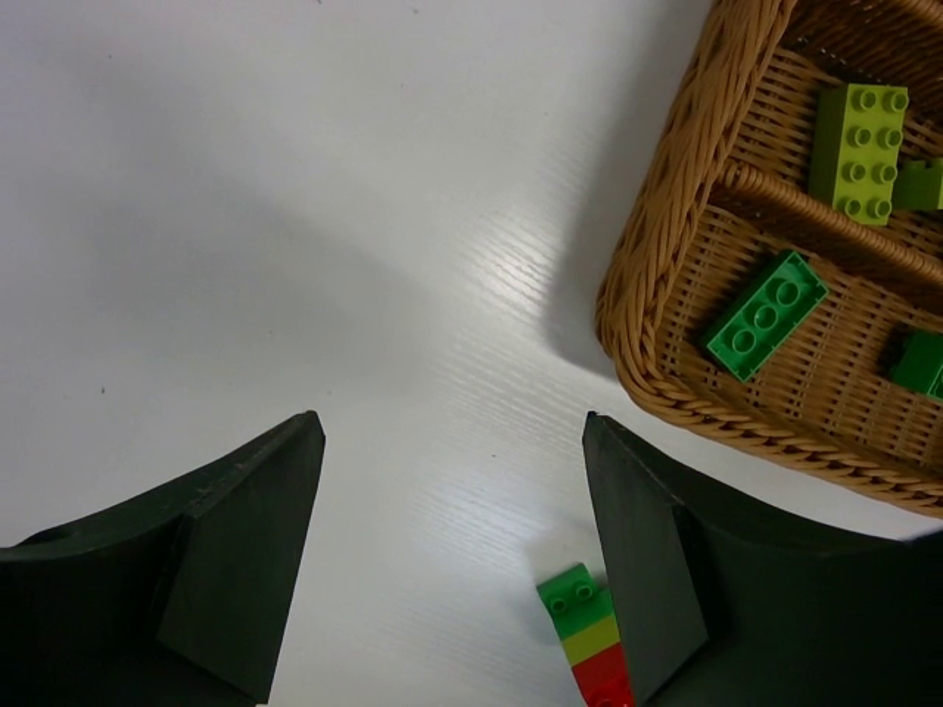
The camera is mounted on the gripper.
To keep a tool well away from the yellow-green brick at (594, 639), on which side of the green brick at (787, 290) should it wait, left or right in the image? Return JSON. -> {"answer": "right"}
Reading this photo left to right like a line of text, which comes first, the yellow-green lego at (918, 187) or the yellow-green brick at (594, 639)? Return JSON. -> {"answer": "the yellow-green brick"}
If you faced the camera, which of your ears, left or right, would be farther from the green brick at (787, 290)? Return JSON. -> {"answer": "right"}
